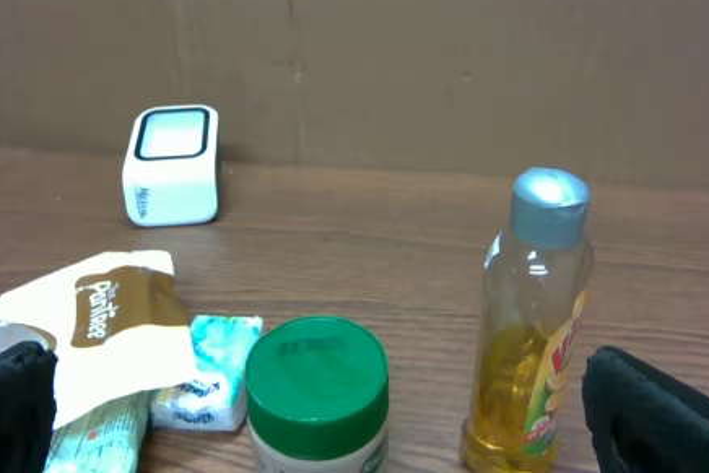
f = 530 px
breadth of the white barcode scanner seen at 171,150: 9.0 cm
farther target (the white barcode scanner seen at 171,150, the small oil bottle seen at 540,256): the white barcode scanner
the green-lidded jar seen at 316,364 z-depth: 23.3 cm
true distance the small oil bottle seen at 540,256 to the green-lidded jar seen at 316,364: 10.8 cm
